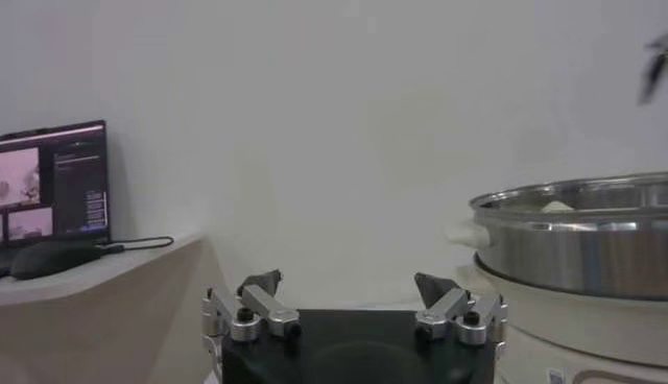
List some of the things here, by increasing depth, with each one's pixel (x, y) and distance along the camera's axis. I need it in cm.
- stainless steel steamer pot: [607, 237]; 27.5 cm
- white electric cooker: [580, 267]; 28.8 cm
- white food piece: [555, 206]; 45.8 cm
- black computer mouse: [42, 259]; 46.1 cm
- black laptop: [54, 182]; 71.8 cm

